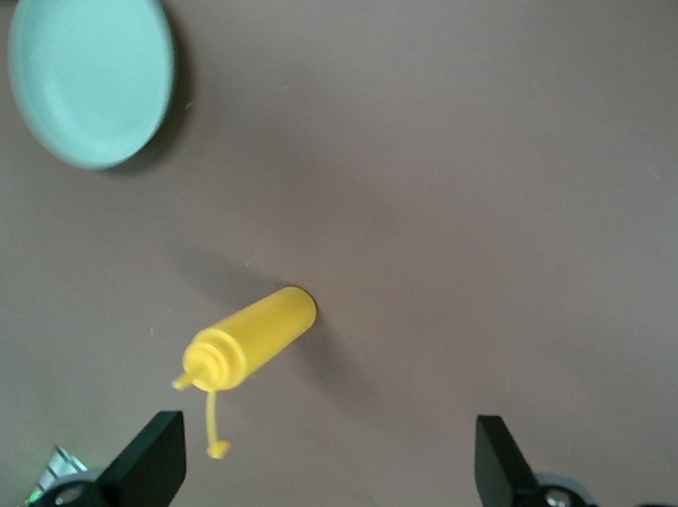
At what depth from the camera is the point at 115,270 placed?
577 mm

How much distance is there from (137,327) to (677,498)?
1.831ft

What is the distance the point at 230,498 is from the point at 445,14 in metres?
0.556

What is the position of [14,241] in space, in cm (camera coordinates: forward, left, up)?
(62.8, 39.8, 1.5)

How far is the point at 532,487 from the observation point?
0.112m

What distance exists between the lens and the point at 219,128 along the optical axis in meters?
0.491

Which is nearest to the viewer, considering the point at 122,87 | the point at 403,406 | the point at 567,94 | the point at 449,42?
the point at 567,94

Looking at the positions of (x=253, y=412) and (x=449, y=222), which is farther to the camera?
(x=253, y=412)

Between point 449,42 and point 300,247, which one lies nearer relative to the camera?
point 449,42

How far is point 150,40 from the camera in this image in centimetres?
49.2

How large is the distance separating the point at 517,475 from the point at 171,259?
487 millimetres

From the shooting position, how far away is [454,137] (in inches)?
16.11

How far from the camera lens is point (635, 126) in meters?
0.358

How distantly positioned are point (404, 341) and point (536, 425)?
0.138 metres

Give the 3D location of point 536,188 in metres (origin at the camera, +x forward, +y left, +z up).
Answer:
(0.393, -0.160, 0.053)

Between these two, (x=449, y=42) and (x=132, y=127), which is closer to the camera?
(x=449, y=42)

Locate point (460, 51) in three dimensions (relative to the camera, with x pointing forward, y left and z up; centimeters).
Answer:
(39.4, -9.9, 16.4)

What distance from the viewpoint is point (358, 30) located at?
42.1 cm

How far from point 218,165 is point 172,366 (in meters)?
0.239

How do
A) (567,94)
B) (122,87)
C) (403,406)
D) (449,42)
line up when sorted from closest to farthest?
(567,94) → (449,42) → (403,406) → (122,87)

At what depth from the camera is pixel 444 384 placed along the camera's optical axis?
1.494 feet

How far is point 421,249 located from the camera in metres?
0.439

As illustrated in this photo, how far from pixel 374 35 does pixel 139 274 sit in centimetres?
36.1
